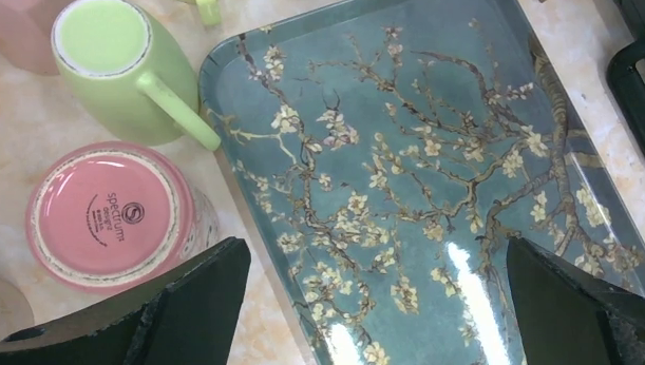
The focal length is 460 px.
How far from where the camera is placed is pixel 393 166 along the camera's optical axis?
1.288 feet

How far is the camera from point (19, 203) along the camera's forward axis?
0.371 metres

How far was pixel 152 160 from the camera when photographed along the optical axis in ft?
0.877

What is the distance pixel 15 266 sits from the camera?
36.2 centimetres

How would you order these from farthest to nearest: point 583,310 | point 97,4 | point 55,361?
point 97,4, point 583,310, point 55,361

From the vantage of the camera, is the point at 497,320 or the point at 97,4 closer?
the point at 97,4

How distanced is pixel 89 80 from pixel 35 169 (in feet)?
0.415

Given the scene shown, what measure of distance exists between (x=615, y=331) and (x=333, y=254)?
30.3 cm

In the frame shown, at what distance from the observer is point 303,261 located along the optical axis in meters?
0.372

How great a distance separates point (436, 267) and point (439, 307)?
0.109 ft

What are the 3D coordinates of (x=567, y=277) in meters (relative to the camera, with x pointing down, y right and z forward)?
(0.022, 0.057, 0.099)

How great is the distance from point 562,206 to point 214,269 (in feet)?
1.214

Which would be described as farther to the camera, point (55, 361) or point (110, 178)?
point (110, 178)

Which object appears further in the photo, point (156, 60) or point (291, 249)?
point (291, 249)

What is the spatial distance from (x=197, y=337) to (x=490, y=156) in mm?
347

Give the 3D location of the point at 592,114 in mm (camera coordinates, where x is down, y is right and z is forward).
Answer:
(-68, 269, 426)

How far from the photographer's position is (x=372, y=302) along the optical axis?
1.208 ft

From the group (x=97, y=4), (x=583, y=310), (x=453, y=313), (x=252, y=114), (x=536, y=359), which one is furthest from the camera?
(x=252, y=114)

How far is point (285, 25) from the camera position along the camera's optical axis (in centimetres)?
40.1

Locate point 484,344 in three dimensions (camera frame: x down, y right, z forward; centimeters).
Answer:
(13.6, 13.5, 36.7)

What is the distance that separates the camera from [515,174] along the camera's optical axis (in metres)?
0.399

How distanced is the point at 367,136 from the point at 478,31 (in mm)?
157

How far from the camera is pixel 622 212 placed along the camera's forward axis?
39.1cm
